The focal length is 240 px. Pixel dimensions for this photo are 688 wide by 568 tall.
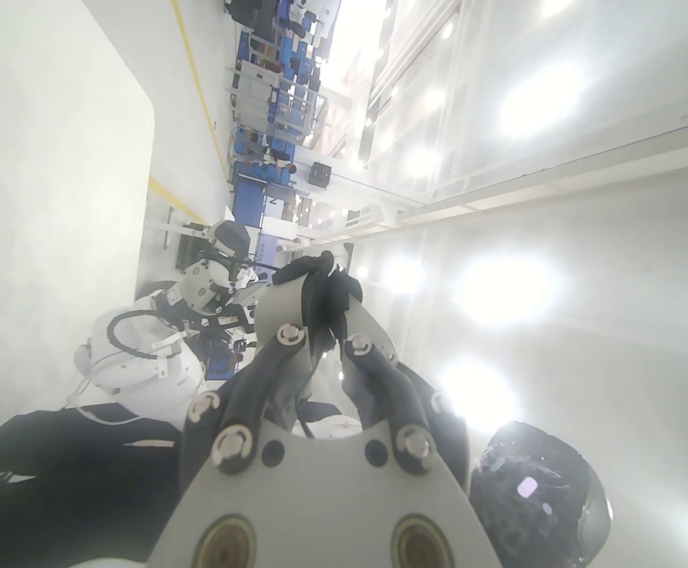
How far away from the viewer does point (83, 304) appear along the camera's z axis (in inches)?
17.77

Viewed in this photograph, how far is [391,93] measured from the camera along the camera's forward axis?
5.691m

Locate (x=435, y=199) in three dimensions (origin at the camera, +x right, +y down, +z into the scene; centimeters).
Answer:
(225.7, -178.6, 519.0)

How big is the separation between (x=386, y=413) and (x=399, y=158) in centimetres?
681.2

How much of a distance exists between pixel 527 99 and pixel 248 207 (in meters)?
5.480

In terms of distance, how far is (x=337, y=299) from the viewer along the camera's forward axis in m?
0.122

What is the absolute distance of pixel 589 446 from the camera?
2977 millimetres

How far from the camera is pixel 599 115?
2.955 metres

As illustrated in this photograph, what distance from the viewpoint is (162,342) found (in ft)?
1.018

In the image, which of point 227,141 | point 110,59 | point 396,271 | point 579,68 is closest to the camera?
point 110,59

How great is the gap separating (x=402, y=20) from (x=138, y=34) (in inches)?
221.88

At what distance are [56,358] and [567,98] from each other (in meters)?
5.309

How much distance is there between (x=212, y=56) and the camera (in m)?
3.031

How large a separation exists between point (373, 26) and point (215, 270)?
6.649 meters

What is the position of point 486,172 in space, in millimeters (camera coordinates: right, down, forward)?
(2682, -1888, 4142)

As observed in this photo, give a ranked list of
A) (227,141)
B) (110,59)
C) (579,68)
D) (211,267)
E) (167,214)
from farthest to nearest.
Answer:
1. (227,141)
2. (579,68)
3. (167,214)
4. (110,59)
5. (211,267)

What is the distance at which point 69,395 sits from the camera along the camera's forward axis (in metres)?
0.448

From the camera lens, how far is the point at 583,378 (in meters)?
3.070

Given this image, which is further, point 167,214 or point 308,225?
point 308,225

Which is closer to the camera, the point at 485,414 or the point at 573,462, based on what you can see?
the point at 573,462

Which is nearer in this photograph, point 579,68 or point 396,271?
point 579,68

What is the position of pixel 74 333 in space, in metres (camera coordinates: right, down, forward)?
(-0.474, 0.094, 0.444)

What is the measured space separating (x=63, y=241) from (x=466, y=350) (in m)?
5.122
